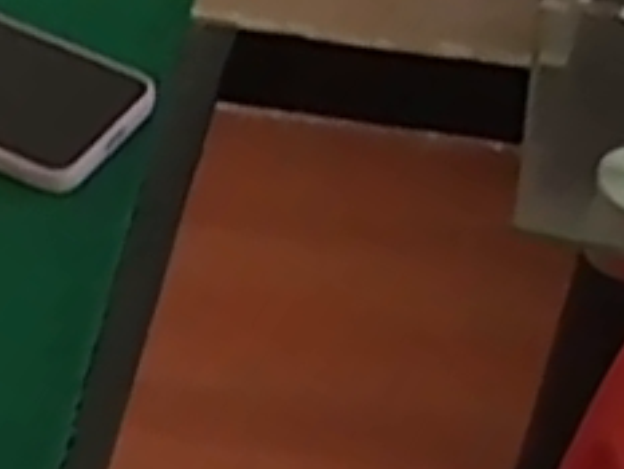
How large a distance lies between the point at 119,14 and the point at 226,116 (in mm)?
988

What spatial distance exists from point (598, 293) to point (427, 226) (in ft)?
1.15

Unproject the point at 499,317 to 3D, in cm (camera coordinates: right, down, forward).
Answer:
(18.3, 8.1, 147.5)

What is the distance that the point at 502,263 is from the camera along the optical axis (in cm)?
147.6

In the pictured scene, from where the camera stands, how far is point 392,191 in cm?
154.8

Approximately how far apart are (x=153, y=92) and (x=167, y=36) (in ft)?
0.14

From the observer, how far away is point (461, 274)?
1.49 m

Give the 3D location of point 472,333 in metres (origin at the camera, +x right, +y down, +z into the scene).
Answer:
(0.157, 0.097, 1.480)

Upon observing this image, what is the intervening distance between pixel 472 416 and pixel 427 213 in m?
0.21

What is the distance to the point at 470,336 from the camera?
1481 mm

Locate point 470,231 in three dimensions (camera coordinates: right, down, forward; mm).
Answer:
(156, -3, 1495)

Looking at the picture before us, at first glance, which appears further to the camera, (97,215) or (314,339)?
(314,339)

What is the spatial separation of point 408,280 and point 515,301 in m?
0.11

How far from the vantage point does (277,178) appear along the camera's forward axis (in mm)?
1563

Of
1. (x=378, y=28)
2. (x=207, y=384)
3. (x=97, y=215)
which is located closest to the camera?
(x=97, y=215)

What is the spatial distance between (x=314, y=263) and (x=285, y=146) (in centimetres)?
19.0

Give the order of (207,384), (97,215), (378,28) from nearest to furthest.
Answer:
1. (97,215)
2. (207,384)
3. (378,28)

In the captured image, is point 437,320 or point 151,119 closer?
point 151,119

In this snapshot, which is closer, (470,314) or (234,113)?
(470,314)

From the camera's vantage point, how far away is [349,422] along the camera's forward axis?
1.48 m

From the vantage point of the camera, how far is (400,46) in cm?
168.1

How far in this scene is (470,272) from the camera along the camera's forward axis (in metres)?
1.49

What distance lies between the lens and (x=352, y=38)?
1689mm
